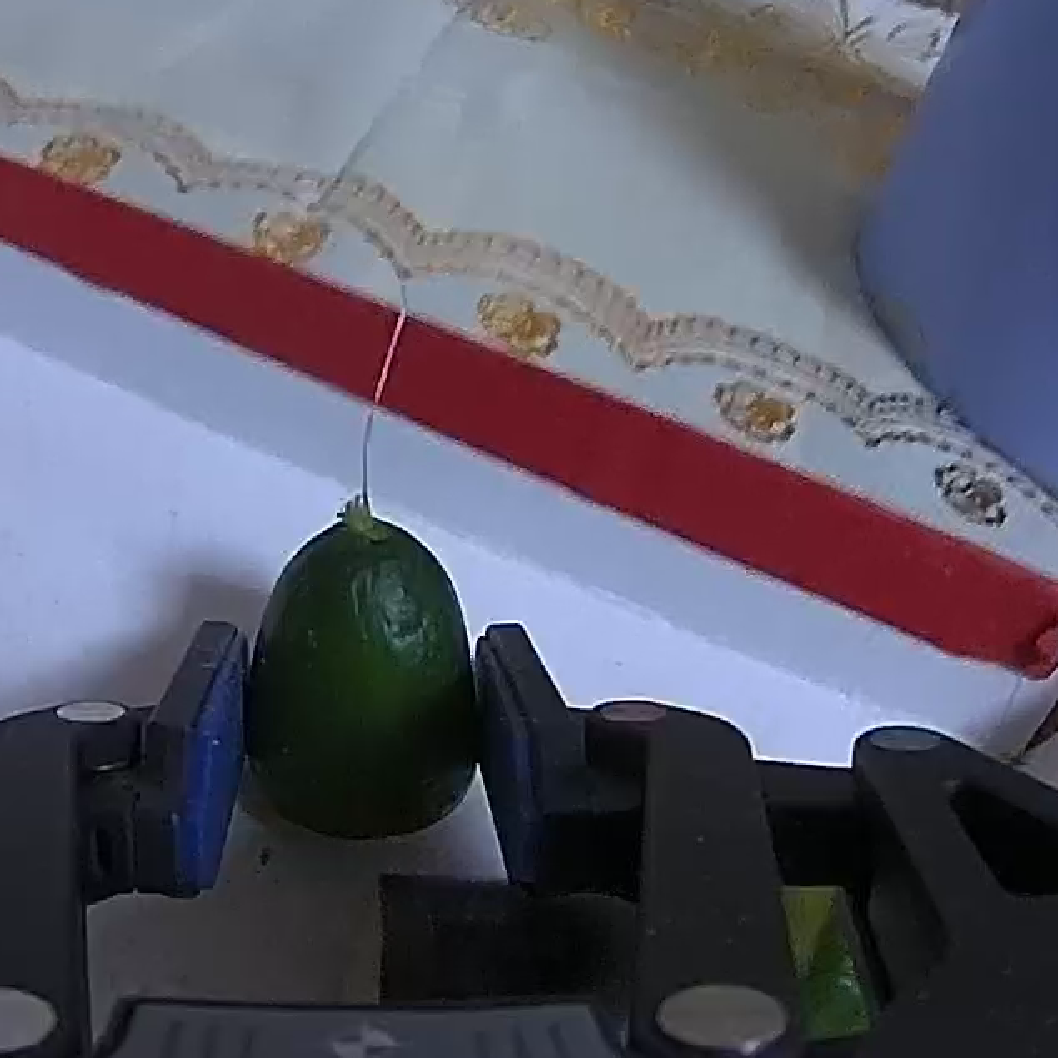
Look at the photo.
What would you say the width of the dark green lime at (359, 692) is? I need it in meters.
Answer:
approx. 0.024 meters
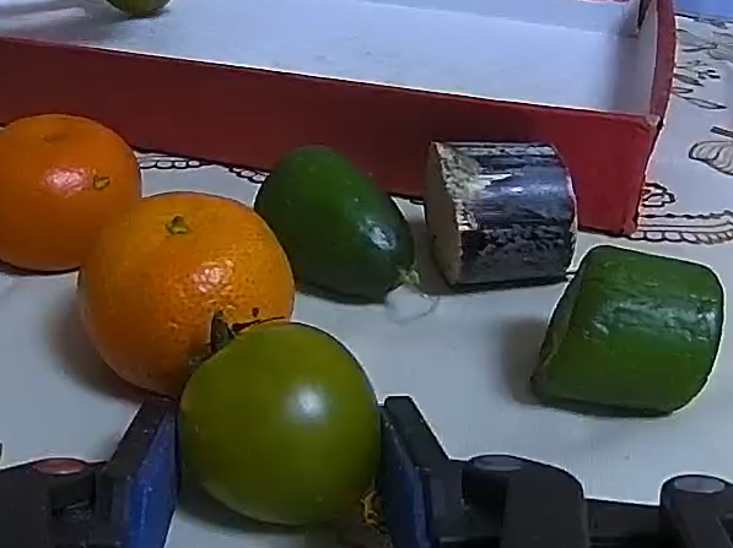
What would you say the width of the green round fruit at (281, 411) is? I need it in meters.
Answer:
approx. 0.030 meters
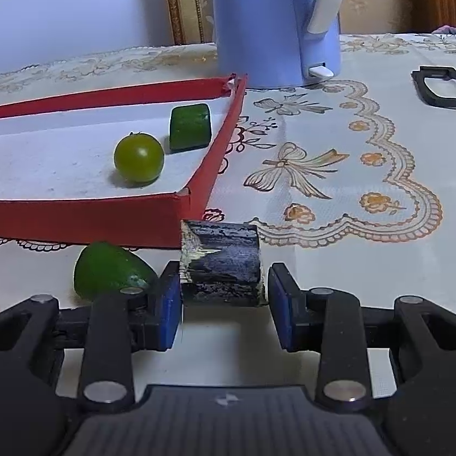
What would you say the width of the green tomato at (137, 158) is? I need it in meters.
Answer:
approx. 0.034 meters
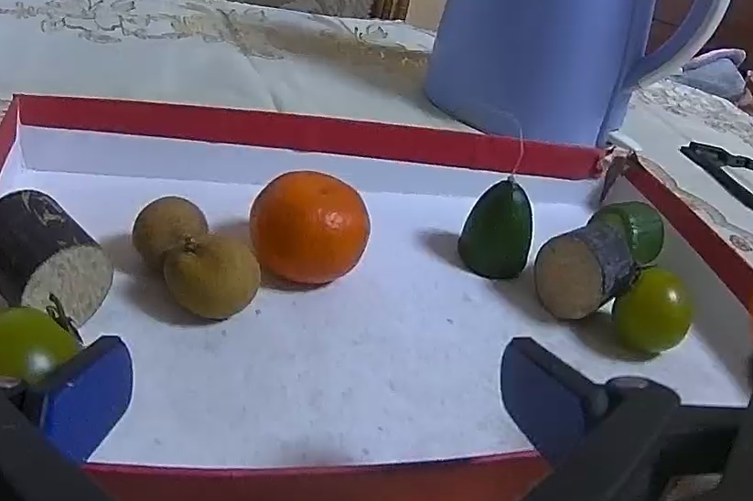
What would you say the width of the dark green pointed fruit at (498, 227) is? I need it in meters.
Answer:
approx. 0.029 meters
